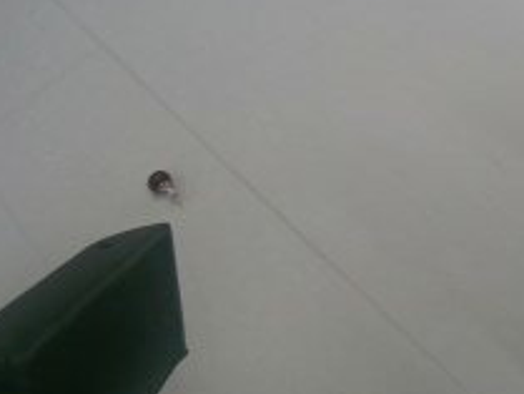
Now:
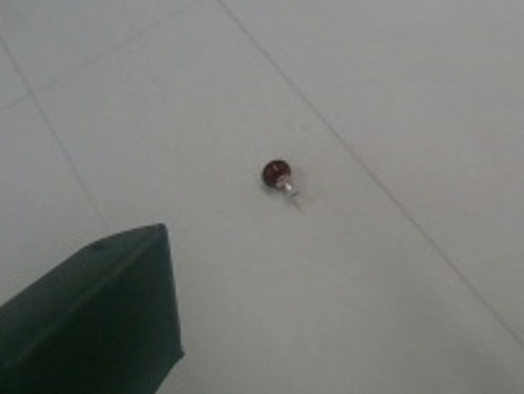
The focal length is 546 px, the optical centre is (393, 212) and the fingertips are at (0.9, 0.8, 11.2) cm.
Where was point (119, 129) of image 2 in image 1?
[35, 165]
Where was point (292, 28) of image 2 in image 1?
[168, 66]
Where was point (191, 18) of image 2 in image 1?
[87, 68]
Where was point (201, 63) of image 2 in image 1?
[97, 103]
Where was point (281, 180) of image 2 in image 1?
[163, 186]
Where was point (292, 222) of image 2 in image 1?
[176, 218]
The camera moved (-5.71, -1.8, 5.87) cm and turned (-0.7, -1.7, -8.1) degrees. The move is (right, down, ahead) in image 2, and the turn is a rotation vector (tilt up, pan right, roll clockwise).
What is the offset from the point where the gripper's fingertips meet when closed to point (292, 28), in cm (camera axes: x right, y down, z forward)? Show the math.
In image 1: (168, 66)
Lens distortion: small
Corrected for the turn = (168, 66) rotated by (0.7, 1.7, 8.1) degrees = (209, 32)
Parallax in x = 209 - 292 = -83 px
Pixels from centre = 209 - 393 = -184 px
Depth = (focal length × move right - pixels from centre × move ahead) / parallax = (546 × (-5.71) - (-184) × 5.87) / (-83) = (-3117.66 - (-1080.08)) / (-83) = -2037.58 / (-83) = 24.5 cm
Right of the camera = (x - centre x) × depth / focal length = (292 - 393) × 24.5 / 546 = -4.5 cm
Down from the camera = (y - centre y) × depth / focal length = (28 - 212) × 24.5 / 546 = -8.3 cm
From the fingertips = (right, down, depth) - fingertips = (-4.5, -8.3, 24.5) - (0.9, 0.8, 11.2) = (-5.4, -9.1, 13.3) cm
Between the fingers? no
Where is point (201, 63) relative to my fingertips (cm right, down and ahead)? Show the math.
In image 1: (97, 103)
Lens distortion: small
Corrected for the turn = (97, 103) rotated by (0.7, 1.7, 8.1) degrees = (135, 59)
Parallax in x = 135 - 201 = -66 px
Pixels from centre = 135 - 393 = -258 px
Depth = (focal length × move right - pixels from centre × move ahead) / parallax = (546 × (-5.71) - (-258) × 5.87) / (-66) = (-3117.66 - (-1514.46)) / (-66) = -1603.2 / (-66) = 24.3 cm
Right of the camera = (x - centre x) × depth / focal length = (201 - 393) × 24.3 / 546 = -8.5 cm
Down from the camera = (y - centre y) × depth / focal length = (63 - 212) × 24.3 / 546 = -6.6 cm
From the fingertips = (right, down, depth) - fingertips = (-8.5, -6.6, 24.3) - (0.9, 0.8, 11.2) = (-9.4, -7.4, 13.1) cm
Between the fingers? no
